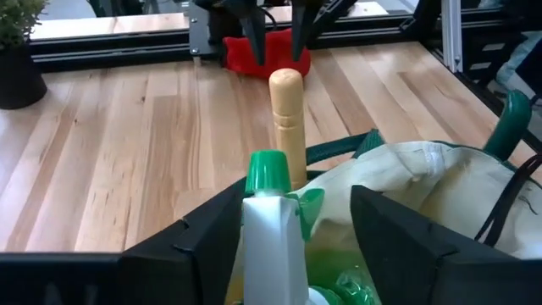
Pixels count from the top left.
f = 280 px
how far is the green spray bottle away from the gripper tips
A rough figure will do.
2cm.
Up or down, going by the wrist camera, to point the end effector at the wooden tool handle?
Up.
Would the wooden tool handle remain out ahead of the end effector after it moves 6cm forward?
No.
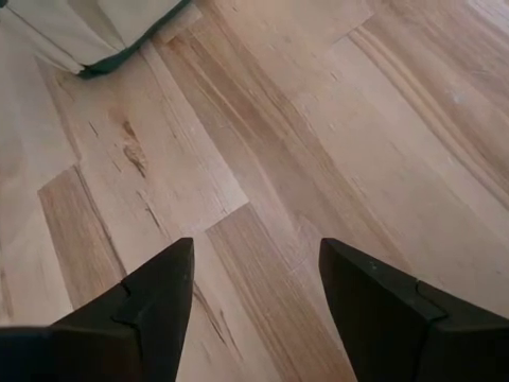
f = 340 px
how far is the bag located at (x=98, y=33) away from the gripper tips
A rough figure will do.
20cm.
